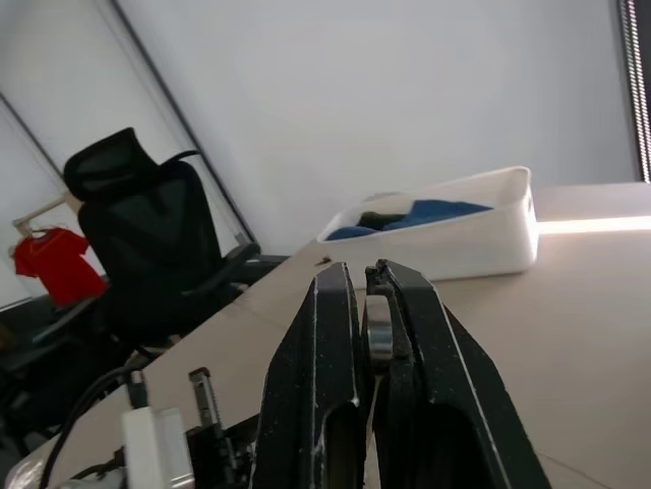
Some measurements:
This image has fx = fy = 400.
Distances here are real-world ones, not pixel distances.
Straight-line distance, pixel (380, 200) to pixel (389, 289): 52 centimetres.
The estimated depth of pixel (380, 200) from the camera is 59 centimetres.
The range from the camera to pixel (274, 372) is 7 centimetres.
